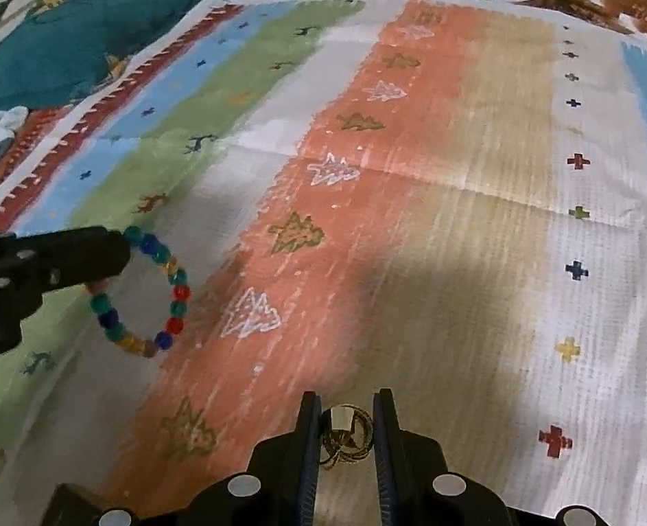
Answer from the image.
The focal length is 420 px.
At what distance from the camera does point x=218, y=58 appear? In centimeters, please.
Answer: Maybe 51.6 cm.
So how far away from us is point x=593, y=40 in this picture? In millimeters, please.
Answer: About 442 mm.
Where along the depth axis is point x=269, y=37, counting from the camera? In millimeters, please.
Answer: Roughly 527 mm from the viewpoint.
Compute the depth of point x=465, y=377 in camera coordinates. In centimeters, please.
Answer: It's 21.3 cm away.
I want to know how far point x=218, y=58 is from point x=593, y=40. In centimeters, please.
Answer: Straight line: 51.7 cm.
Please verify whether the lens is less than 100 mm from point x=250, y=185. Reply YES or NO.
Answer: NO.
